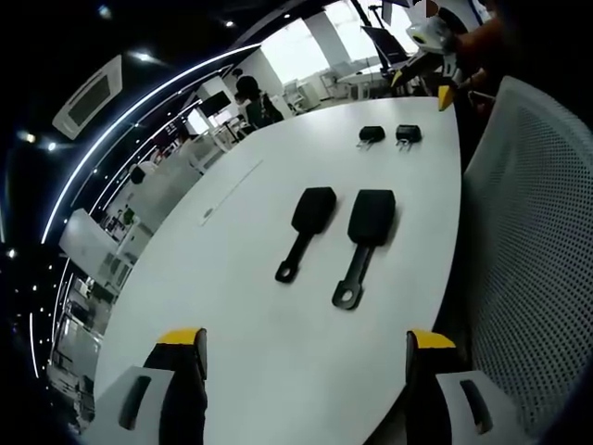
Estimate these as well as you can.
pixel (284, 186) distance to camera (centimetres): 41.0
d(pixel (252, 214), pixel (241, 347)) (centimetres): 26.4
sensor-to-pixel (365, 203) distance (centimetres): 23.6
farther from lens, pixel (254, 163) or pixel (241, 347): pixel (254, 163)
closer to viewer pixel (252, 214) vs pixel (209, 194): pixel (252, 214)
